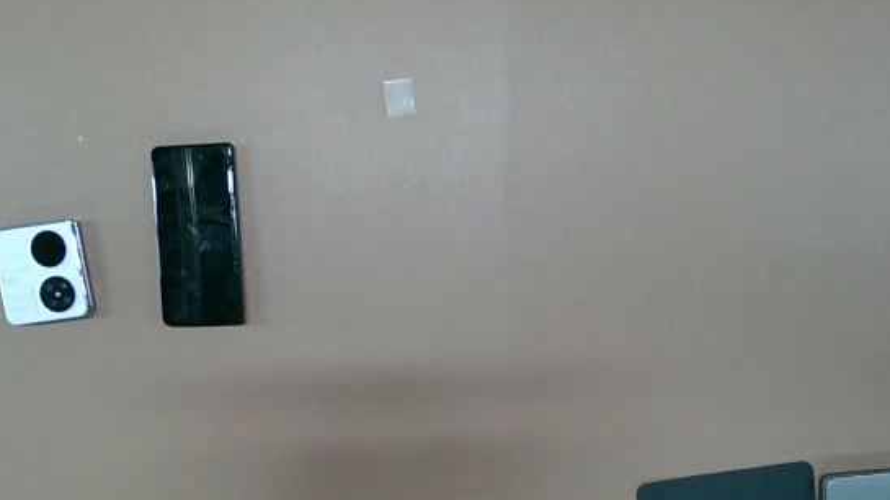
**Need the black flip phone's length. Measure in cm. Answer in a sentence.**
At full length, the black flip phone measures close to 15.5 cm.

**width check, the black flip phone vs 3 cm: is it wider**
Yes.

